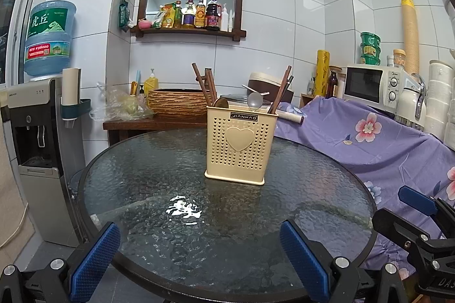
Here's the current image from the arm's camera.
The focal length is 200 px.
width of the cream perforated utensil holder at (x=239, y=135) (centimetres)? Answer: About 13.1 cm.
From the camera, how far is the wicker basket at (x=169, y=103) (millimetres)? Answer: About 942 mm.
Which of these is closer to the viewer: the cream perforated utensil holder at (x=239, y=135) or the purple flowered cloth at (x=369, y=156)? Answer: The cream perforated utensil holder.
